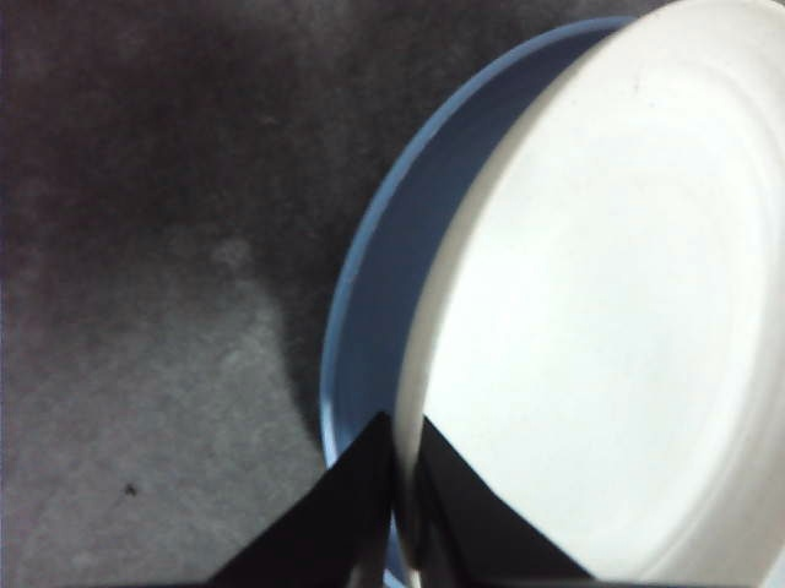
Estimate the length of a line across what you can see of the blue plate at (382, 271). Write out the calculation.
Real size ≈ 13.4 cm
Edge pixels: (320, 406), (549, 31)
Size in the image = sqrt((549 - 320)^2 + (406 - 31)^2) = 439 px
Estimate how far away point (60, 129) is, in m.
0.13
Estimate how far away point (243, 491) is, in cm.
16.8
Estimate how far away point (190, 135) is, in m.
0.14
